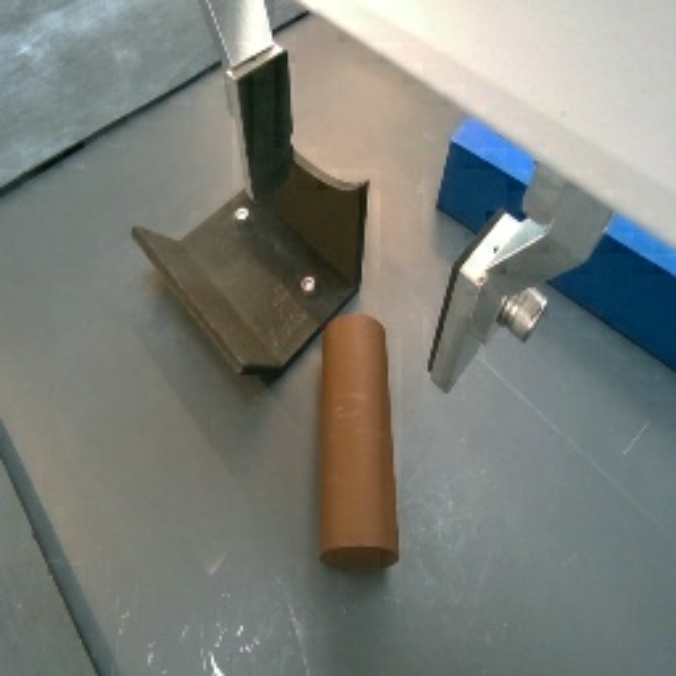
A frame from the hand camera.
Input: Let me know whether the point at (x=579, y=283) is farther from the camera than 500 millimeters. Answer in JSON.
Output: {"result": false}
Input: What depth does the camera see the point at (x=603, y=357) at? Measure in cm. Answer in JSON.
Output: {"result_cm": 28.0}
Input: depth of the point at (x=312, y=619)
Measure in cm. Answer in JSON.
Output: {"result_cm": 21.0}
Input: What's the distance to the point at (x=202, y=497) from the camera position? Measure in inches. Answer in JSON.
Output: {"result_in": 9.3}
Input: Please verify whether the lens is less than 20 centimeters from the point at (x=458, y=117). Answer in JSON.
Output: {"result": false}
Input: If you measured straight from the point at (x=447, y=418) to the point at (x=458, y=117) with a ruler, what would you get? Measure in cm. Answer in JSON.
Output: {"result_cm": 24.8}
